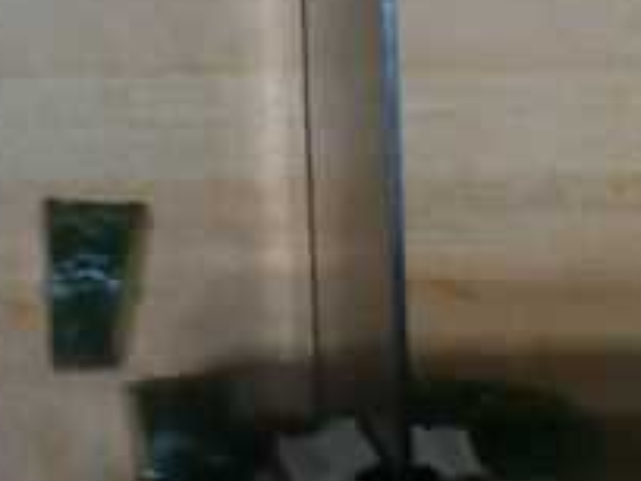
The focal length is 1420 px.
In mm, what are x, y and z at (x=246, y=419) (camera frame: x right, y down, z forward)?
(-14, 34, 272)

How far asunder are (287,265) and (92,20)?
0.059m

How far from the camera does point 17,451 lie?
0.883 feet

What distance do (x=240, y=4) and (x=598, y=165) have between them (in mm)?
73

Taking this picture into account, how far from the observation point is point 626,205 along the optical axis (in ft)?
0.902

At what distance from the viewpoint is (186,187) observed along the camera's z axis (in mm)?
267

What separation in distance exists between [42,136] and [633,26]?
4.39 inches

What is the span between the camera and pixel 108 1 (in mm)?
263

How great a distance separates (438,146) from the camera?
0.271 m

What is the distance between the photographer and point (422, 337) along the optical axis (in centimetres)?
27.4

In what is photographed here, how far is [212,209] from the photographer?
0.268 meters

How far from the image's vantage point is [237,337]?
0.889 feet

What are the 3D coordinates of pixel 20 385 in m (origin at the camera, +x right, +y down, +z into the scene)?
(-0.057, 0.028, 0.268)

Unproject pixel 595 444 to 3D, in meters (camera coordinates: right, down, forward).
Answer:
(0.050, 0.038, 0.278)

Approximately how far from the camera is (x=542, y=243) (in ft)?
0.900
